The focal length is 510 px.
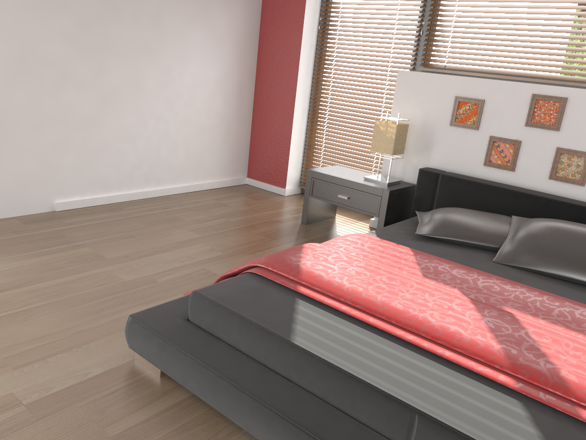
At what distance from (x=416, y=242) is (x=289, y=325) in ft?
4.11

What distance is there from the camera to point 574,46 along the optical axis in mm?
3252

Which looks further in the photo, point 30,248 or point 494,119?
point 494,119

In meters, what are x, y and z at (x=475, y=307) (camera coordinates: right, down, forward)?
(0.67, 0.32, 1.88)

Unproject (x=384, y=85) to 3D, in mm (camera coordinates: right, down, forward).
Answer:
(731, -1079, 4062)

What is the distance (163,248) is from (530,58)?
106 inches

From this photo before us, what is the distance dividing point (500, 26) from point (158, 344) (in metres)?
3.08

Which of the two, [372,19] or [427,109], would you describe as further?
[372,19]

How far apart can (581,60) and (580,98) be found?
384 mm

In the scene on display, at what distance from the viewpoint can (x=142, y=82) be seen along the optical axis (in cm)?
380

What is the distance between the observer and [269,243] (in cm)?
338

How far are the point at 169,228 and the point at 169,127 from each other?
1.04 meters

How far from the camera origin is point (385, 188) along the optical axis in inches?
136

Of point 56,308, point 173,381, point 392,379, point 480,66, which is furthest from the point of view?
point 480,66

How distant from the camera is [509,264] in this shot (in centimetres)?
252

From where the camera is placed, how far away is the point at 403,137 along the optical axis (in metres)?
3.54

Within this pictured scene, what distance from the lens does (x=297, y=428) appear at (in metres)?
1.42

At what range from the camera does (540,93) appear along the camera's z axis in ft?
10.2

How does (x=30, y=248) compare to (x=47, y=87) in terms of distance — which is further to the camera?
(x=47, y=87)

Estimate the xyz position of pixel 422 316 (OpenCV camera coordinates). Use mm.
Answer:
(447, 334, 1759)

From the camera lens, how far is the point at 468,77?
337cm

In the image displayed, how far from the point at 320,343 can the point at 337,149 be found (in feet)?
9.92

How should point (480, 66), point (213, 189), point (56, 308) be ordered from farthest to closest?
point (213, 189) > point (480, 66) > point (56, 308)
